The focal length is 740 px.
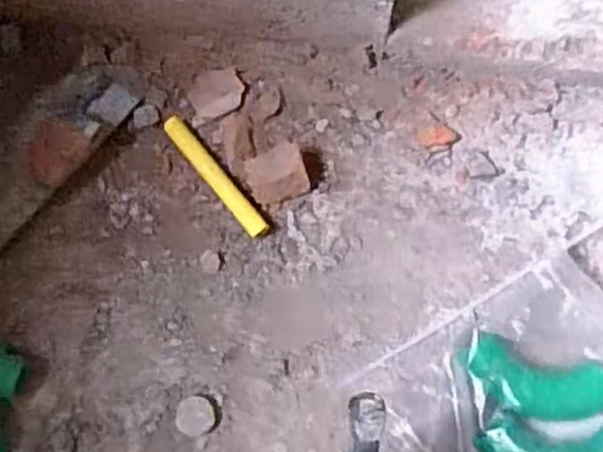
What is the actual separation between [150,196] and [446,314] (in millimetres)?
256

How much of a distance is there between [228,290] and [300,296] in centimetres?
5.8

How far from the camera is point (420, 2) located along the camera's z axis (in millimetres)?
602

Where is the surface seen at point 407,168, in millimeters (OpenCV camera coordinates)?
(81, -45, 622)

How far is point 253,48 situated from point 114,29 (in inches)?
4.74

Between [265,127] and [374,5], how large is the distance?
12.7 cm

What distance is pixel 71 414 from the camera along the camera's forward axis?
56.2 centimetres

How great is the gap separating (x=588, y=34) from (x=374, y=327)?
27.0 centimetres

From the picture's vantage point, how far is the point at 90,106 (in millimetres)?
610

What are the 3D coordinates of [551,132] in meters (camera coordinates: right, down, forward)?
(0.193, -0.072, 0.628)

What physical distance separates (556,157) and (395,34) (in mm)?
161

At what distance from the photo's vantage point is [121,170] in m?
0.616

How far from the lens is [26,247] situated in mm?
588

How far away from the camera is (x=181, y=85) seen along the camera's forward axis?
0.639 meters

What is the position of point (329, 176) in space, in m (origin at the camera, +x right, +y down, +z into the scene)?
(0.020, -0.039, 0.620)

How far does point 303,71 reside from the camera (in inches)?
24.81

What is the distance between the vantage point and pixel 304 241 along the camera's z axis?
60.5cm

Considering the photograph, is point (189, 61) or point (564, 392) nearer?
point (564, 392)

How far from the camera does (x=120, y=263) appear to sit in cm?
59.8
